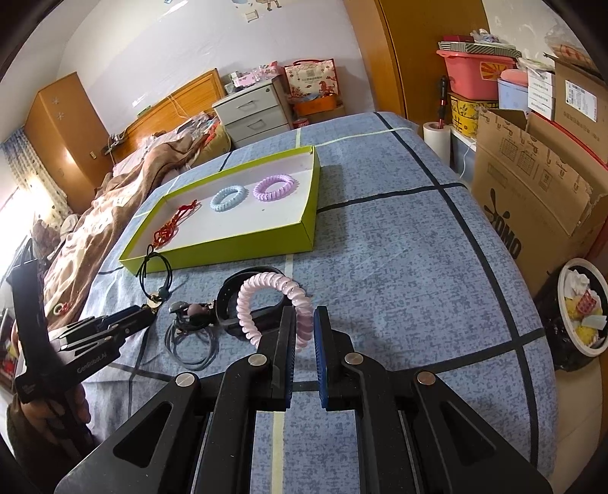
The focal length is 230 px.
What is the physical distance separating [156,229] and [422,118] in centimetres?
112.5

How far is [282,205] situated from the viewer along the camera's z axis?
0.256 meters

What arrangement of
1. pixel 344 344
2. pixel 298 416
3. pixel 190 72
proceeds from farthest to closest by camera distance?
pixel 190 72, pixel 298 416, pixel 344 344

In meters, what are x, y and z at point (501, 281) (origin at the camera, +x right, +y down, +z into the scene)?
(0.143, 0.018, 0.122)

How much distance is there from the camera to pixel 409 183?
0.216 meters

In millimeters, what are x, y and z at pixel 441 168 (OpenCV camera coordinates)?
(158, -99, 219)

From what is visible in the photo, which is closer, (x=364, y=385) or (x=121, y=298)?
(x=364, y=385)

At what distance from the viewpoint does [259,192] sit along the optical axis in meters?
0.283

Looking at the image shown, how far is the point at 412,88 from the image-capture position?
0.747 meters

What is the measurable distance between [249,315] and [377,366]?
0.295ft

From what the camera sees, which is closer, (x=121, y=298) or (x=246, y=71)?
(x=121, y=298)

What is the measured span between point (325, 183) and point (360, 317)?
6.63 inches

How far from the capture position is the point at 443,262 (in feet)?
0.491

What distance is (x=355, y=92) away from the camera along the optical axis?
142.5cm

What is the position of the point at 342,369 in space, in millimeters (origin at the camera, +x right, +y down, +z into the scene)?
(14, 39, 72)

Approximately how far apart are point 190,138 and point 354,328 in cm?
153.2

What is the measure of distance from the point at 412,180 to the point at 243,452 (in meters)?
0.254

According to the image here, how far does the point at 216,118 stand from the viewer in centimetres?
137.7

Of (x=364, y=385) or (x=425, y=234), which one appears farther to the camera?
(x=425, y=234)

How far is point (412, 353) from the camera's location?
119mm

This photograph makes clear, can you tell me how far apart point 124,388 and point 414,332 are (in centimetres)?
26.0

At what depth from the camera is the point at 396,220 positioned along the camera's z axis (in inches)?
7.49

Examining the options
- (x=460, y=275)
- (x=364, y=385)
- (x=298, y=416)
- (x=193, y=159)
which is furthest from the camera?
(x=193, y=159)
